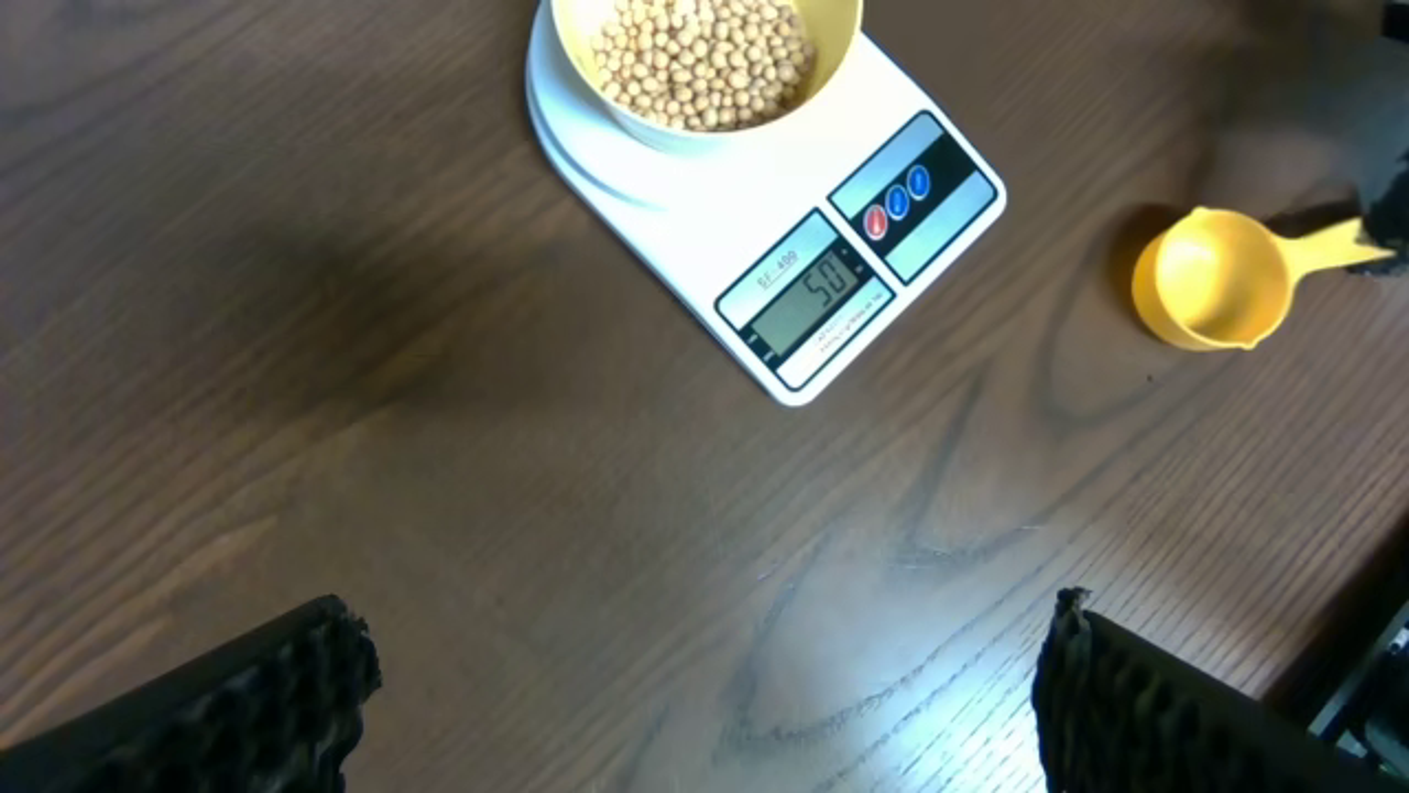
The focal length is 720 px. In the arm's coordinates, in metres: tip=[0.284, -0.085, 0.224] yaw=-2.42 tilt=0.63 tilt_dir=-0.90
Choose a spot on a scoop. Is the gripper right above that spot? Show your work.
Scoop: pixel (1209, 274)
Where the gripper would land: (686, 559)
Offset right in the picture ≈ 0.261 m
Offset up in the picture ≈ 0.142 m
Picture right, in the arm's axes = (cos(yaw), sin(yaw)) = (cos(-2.42), sin(-2.42)) = (-0.751, -0.661)
Picture up, in the arm's axes = (-sin(yaw), cos(yaw)) = (0.661, -0.751)
Move = offset right × picture right + offset up × picture up = 0.261 × (-0.751, -0.661) + 0.142 × (0.661, -0.751) = (-0.102, -0.279) m
Target = tip + move = (0.284, -0.085) + (-0.102, -0.279) = (0.182, -0.364) m
Distance to move = √((-0.102)² + (-0.279)²) = 0.297 m
Lined up (within 0.02 m)? 0.297 ≥ 0.02, so no
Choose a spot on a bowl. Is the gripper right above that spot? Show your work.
Bowl: pixel (837, 56)
Where the gripper would land: (686, 559)
Offset right in the picture ≈ 0.055 m
Offset up in the picture ≈ 0.197 m
Picture right, in the arm's axes = (cos(yaw), sin(yaw)) = (cos(-2.42), sin(-2.42)) = (-0.751, -0.661)
Picture up, in the arm's axes = (-sin(yaw), cos(yaw)) = (0.661, -0.751)
Move = offset right × picture right + offset up × picture up = 0.055 × (-0.751, -0.661) + 0.197 × (0.661, -0.751) = (0.089, -0.184) m
Target = tip + move = (0.284, -0.085) + (0.089, -0.184) = (0.373, -0.269) m
Distance to move = √(0.089² + (-0.184)²) = 0.204 m
Lined up (within 0.02 m)? 0.204 ≥ 0.02, so no
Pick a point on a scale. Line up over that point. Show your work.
Scale: pixel (663, 221)
Where the gripper would land: (686, 559)
Offset right in the picture ≈ -0.013 m
Offset up in the picture ≈ 0.149 m
Picture right, in the arm's axes = (cos(yaw), sin(yaw)) = (cos(-2.42), sin(-2.42)) = (-0.751, -0.661)
Picture up, in the arm's axes = (-sin(yaw), cos(yaw)) = (0.661, -0.751)
Move = offset right × picture right + offset up × picture up = -0.013 × (-0.751, -0.661) + 0.149 × (0.661, -0.751) = (0.108, -0.103) m
Target = tip + move = (0.284, -0.085) + (0.108, -0.103) = (0.392, -0.188) m
Distance to move = √(0.108² + (-0.103)²) = 0.149 m
Lined up before moving (within 0.02 m)? 0.149 ≥ 0.02, so no
